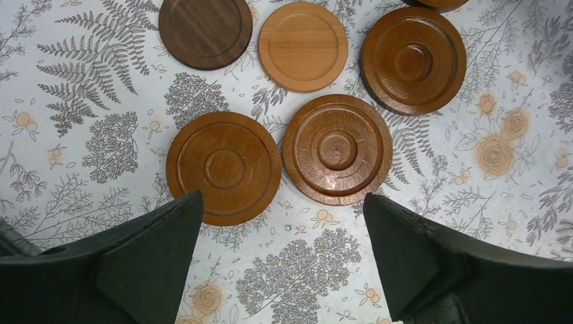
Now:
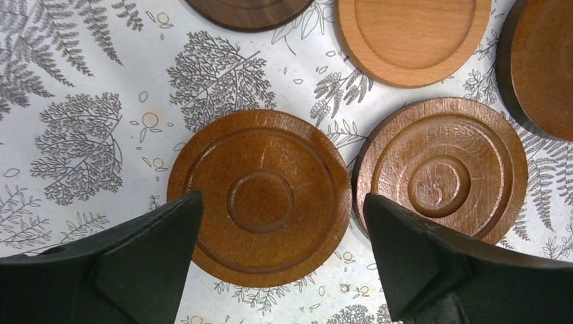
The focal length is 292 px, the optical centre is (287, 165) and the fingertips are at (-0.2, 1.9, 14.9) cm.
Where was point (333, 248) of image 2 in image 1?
[273, 194]
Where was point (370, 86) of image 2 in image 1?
[286, 93]
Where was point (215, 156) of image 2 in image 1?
[194, 142]
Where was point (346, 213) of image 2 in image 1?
[279, 170]
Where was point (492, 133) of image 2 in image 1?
[363, 114]
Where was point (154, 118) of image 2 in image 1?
[157, 124]
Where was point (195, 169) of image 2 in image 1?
[182, 151]
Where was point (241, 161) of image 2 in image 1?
[210, 144]
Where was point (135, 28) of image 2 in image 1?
[145, 74]
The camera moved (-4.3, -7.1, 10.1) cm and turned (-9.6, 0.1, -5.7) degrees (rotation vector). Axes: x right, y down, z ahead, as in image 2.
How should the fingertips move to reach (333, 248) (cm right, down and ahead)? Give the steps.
In image 1: (273, 194)
Lens distortion: small
Corrected for the turn = (273, 194) rotated by (9.6, -0.1, 5.7) degrees = (272, 143)
Shift in y = 143 - 248 = -105 px
Pixels from centre = 143 - 165 = -22 px
Depth = (focal length · move down - pixels from centre · move ahead) / shift = (292 · (-7.1) - (-22) · 10.1) / (-105) = (-2073.2 - (-222.2)) / (-105) = -1851 / (-105) = 17.6 cm
Right of the camera = (x - centre x) · depth / focal length = (333 - 287) · 17.6 / 292 = 2.8 cm
Down from the camera = (y - centre y) · depth / focal length = (248 - 165) · 17.6 / 292 = 5.0 cm
From the fingertips = (right, down, depth) - fingertips = (2.8, 5.0, 17.6) - (-0.2, 1.9, 14.9) = (3.0, 3.1, 2.7) cm
If I closed now, would that point be between the fingertips? no
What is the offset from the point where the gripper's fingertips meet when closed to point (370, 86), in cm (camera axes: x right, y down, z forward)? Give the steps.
In image 1: (286, 93)
Lens distortion: small
Corrected for the turn = (286, 93) rotated by (9.6, -0.1, 5.7) degrees = (296, 39)
Shift in x = 296 - 370 = -74 px
Pixels from centre = 296 - 287 = 9 px
Depth = (focal length · move right - pixels from centre · move ahead) / shift = (292 · (-4.3) - 9 · 10.1) / (-74) = (-1255.6 - 90.9) / (-74) = -1346.5 / (-74) = 18.2 cm
Right of the camera = (x - centre x) · depth / focal length = (370 - 287) · 18.2 / 292 = 5.2 cm
Down from the camera = (y - centre y) · depth / focal length = (86 - 165) · 18.2 / 292 = -4.9 cm
From the fingertips = (right, down, depth) - fingertips = (5.2, -4.9, 18.2) - (-0.2, 1.9, 14.9) = (5.4, -6.8, 3.3) cm
If I closed now, would that point be between the fingertips? no
